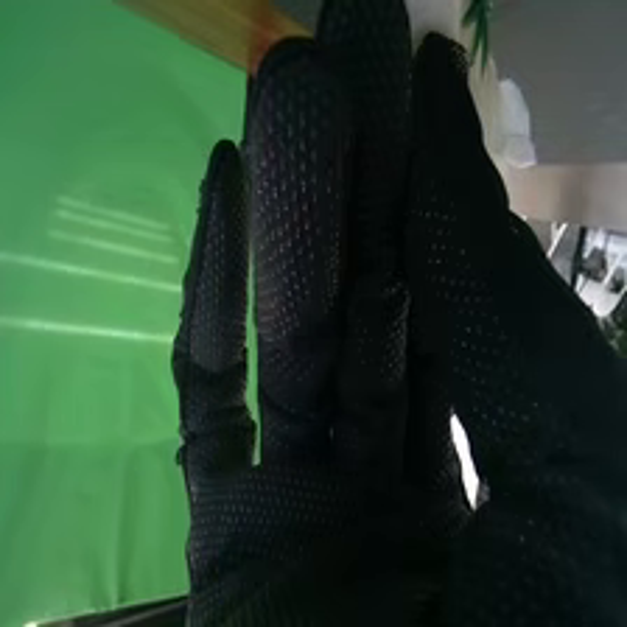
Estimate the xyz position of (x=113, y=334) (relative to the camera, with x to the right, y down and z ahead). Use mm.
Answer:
(-679, 43, 1049)

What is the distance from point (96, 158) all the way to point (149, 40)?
263mm

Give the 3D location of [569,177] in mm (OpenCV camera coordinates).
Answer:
(243, -72, 301)

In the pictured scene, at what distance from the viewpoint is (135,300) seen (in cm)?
106.6

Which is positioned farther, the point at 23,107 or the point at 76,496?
the point at 76,496

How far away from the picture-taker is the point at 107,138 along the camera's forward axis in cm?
97.0

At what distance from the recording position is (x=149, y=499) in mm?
1176

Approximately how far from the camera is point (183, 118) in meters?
1.050

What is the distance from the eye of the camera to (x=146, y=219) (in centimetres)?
105.0

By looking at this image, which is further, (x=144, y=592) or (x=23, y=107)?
(x=144, y=592)

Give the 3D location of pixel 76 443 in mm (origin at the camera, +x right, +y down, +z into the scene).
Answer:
(-801, 249, 1047)

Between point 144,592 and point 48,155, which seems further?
point 144,592

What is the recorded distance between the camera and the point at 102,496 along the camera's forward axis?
1103 mm

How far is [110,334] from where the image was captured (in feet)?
3.426

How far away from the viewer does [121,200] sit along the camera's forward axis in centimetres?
100.8

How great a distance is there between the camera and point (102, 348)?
1039mm

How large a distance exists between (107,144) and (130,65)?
15.3cm

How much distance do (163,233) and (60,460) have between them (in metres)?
0.537

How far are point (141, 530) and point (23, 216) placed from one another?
27.51 inches

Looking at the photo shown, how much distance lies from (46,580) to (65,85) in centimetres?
91.9

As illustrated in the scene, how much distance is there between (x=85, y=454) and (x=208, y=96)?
0.800 m
